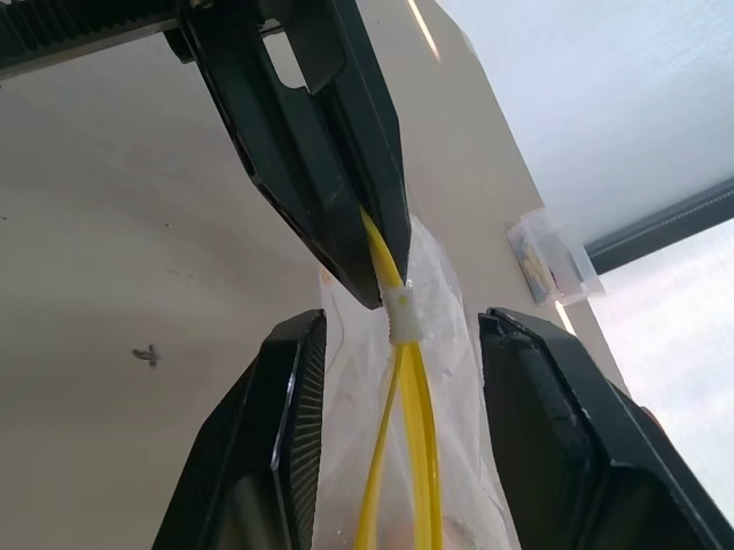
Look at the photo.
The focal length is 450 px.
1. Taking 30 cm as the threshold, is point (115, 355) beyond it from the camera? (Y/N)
N
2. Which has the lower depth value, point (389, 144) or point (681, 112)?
point (389, 144)
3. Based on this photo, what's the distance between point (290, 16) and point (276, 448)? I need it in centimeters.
8.6
